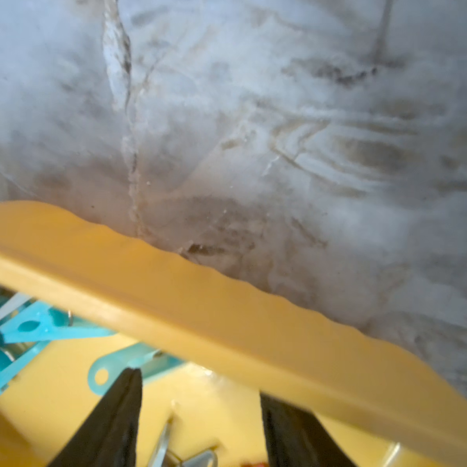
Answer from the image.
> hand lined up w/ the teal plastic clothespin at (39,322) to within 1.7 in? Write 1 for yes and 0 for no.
0
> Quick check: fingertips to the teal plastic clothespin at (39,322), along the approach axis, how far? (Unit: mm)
24 mm.
